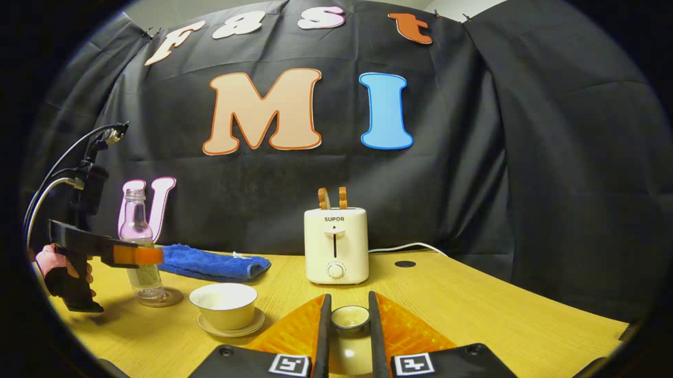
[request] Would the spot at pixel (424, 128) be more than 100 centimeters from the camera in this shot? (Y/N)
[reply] N
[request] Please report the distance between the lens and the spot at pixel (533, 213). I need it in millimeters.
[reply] 527 millimeters
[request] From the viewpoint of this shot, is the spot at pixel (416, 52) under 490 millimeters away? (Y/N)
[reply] N
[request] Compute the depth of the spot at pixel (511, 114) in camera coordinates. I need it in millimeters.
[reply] 618 millimeters
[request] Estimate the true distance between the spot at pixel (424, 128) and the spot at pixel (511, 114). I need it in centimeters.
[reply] 38.0 centimeters
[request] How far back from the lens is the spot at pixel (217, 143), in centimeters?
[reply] 67.7 centimeters
